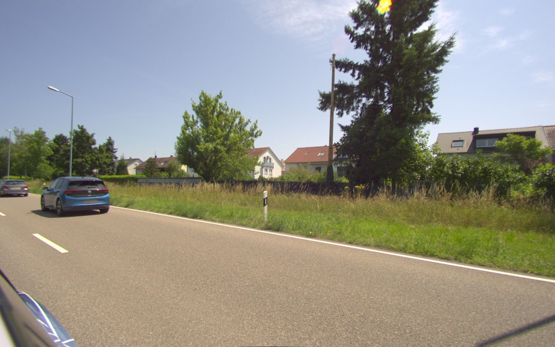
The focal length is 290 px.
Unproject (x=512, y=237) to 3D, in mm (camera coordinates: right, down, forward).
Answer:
(5349, 1423, 6460)

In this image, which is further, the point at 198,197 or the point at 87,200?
the point at 198,197

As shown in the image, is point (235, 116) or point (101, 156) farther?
point (101, 156)

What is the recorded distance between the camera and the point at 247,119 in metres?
31.6

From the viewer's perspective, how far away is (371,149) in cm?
1957

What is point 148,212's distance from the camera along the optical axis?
12.6 m

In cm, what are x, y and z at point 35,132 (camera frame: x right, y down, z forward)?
(-5449, -896, 6624)

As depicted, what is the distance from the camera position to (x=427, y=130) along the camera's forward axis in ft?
59.1

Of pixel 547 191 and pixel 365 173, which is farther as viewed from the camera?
pixel 365 173

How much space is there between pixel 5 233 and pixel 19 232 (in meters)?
0.39

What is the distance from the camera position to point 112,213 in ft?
37.9

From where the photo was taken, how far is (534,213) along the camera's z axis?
25.5 ft

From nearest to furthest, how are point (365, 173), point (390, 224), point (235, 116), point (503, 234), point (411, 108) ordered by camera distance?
point (503, 234) → point (390, 224) → point (411, 108) → point (365, 173) → point (235, 116)

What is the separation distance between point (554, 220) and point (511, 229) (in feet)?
3.06

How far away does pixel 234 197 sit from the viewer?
16388mm

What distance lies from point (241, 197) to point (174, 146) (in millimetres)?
17865

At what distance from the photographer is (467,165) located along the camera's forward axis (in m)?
15.9

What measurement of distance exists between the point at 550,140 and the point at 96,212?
163ft

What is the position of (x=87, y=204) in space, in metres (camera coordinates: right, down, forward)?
(-6.59, 1.08, 10.26)

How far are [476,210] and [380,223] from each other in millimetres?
2710

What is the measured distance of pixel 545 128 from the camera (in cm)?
3933

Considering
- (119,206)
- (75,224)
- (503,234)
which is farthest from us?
(119,206)

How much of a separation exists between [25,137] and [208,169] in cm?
6071
